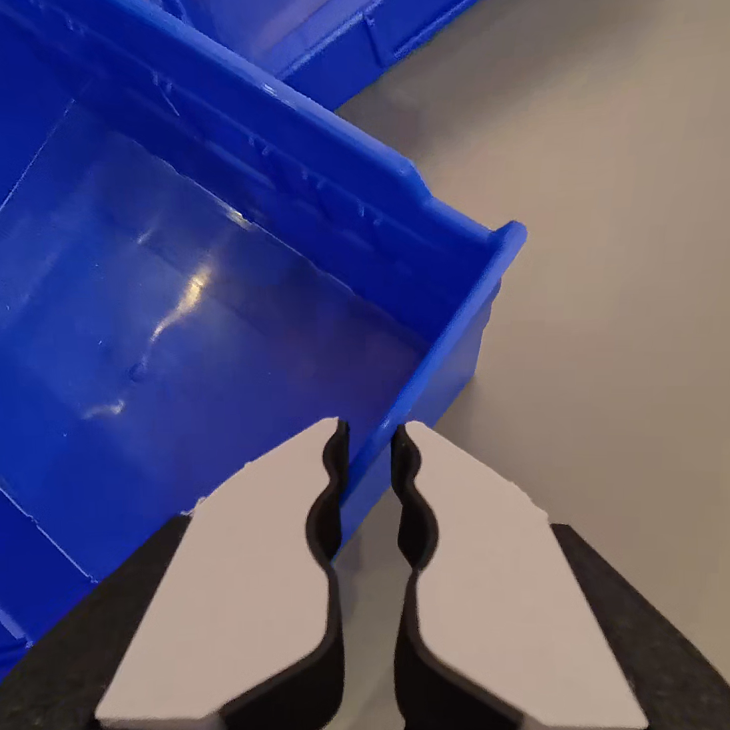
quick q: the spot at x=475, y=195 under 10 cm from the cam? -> No.
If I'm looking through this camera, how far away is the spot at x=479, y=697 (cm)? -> About 5.8 cm.
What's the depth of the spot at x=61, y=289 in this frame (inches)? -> About 11.4 in.
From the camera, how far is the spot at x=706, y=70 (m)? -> About 0.245 m.
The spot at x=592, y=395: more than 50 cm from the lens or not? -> No.
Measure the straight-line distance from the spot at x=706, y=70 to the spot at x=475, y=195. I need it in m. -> About 0.101 m.
